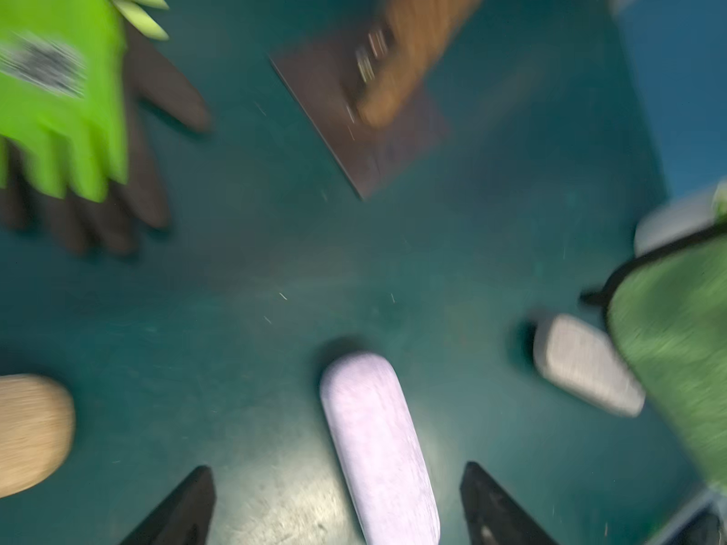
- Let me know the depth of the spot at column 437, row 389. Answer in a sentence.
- From where the picture was taken, the spot at column 437, row 389 is about 28.6 centimetres away.
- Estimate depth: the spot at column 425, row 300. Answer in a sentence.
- The range from the camera to the spot at column 425, row 300 is 29.6 centimetres.
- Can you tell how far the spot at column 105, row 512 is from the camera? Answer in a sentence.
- The estimated depth of the spot at column 105, row 512 from the camera is 17.3 centimetres.
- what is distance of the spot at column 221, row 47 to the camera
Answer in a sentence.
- Judging by eye, the spot at column 221, row 47 is 25.5 centimetres from the camera.
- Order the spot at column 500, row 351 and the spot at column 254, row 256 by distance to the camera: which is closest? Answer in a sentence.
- The nearer to the camera, of the spot at column 500, row 351 and the spot at column 254, row 256, is the spot at column 254, row 256.
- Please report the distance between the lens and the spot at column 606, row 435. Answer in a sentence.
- The depth of the spot at column 606, row 435 is 36.9 centimetres.
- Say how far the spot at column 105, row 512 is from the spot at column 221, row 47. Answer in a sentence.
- The real-world distance between the spot at column 105, row 512 and the spot at column 221, row 47 is approximately 33.3 centimetres.
